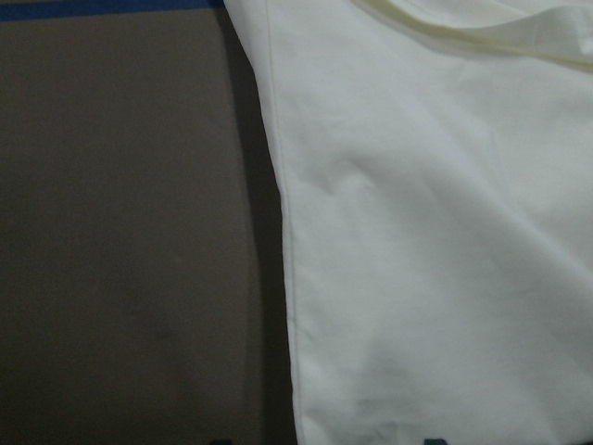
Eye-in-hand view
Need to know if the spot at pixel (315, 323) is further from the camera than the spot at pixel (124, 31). No.
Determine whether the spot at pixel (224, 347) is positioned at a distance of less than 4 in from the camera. No.
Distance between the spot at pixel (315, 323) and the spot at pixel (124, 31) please The real-world distance between the spot at pixel (315, 323) and the spot at pixel (124, 31) is approximately 6.6 in.
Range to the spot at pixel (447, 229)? Along the camera's viewing axis, the spot at pixel (447, 229) is 8.1 in out.
